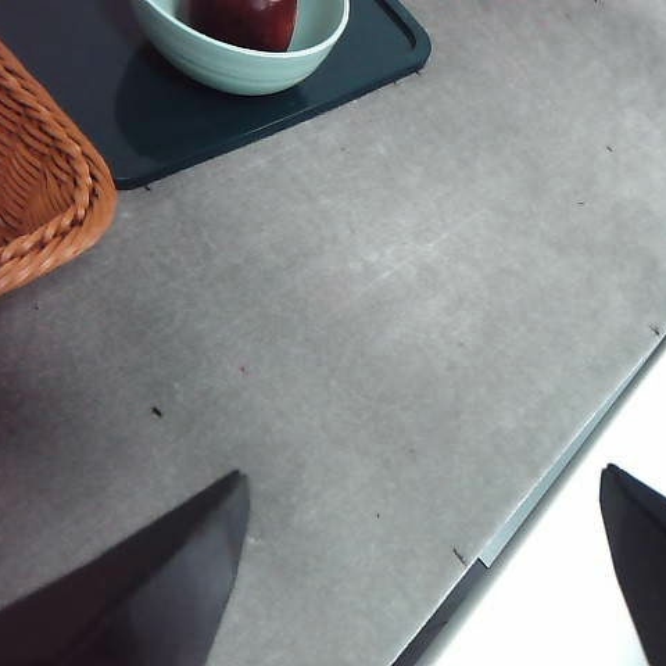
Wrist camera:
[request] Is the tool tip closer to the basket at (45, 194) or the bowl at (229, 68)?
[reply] Closer one's the basket.
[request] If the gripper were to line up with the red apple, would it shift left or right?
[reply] Going by the photo, left.
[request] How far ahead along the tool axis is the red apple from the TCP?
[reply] Still 27.8cm.
